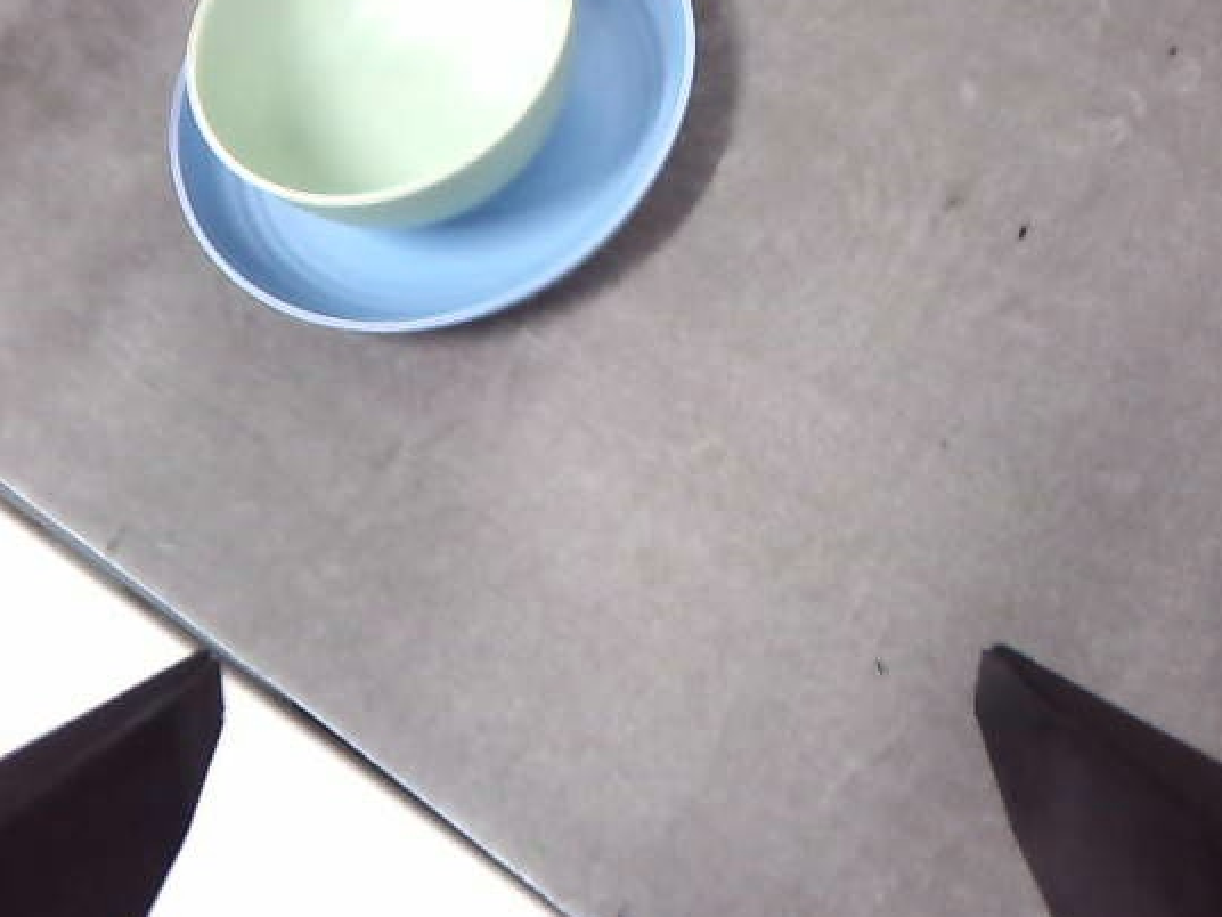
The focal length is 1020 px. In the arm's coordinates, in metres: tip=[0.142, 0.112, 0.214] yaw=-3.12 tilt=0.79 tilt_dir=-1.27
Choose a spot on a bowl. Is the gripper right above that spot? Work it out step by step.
Bowl: pixel (379, 49)
Going straight down, the gripper lands at: (772, 780)
Gap right in the picture ≈ -0.134 m
Gap up in the picture ≈ 0.268 m
Picture right, in the arm's axes = (cos(yaw), sin(yaw)) = (cos(-3.12), sin(-3.12)) = (-1.000, -0.022)
Picture up, in the arm's axes = (-sin(yaw), cos(yaw)) = (0.022, -1.000)
Move = gap right × picture right + gap up × picture up = -0.134 × (-1.000, -0.022) + 0.268 × (0.022, -1.000) = (0.140, -0.265) m
Target = tip + move = (0.142, 0.112) + (0.140, -0.265) = (0.282, -0.153) m
Distance to move = √(0.140² + (-0.265)²) = 0.300 m
Lined up (within 0.02 m)? 0.300 ≥ 0.02, so no
